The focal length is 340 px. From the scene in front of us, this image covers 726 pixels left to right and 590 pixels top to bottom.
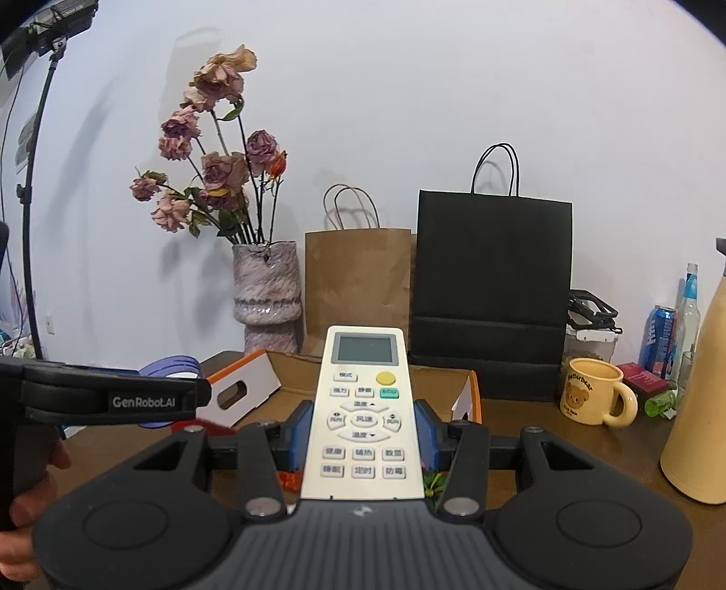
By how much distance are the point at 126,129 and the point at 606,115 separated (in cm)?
127.0

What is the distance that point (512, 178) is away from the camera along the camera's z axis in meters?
0.54

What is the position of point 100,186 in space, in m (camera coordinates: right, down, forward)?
(-0.870, -0.466, 0.783)

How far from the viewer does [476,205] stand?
0.48 meters

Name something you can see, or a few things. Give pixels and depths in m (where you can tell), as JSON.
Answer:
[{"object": "box", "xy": [254, 381], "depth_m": 0.487}, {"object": "white remote control", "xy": [363, 408], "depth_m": 0.138}, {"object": "blue lid", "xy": [172, 365]}, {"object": "yellow mug", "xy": [592, 390], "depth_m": 0.403}, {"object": "cream flask", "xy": [699, 408]}]

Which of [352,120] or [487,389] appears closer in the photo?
[487,389]

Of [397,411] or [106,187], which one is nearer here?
[397,411]

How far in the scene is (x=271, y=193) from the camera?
658 mm

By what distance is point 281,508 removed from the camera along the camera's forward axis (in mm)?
56

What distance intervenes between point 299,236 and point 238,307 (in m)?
0.20

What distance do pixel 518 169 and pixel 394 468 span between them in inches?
23.74

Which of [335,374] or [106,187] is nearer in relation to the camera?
[335,374]

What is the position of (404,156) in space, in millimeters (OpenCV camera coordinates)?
(75, -326, 581)

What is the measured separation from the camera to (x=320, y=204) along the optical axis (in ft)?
2.11

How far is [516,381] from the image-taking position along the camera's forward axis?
510 mm

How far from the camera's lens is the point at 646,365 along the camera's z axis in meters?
0.52

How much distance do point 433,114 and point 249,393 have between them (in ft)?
1.95

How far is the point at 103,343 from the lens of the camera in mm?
933
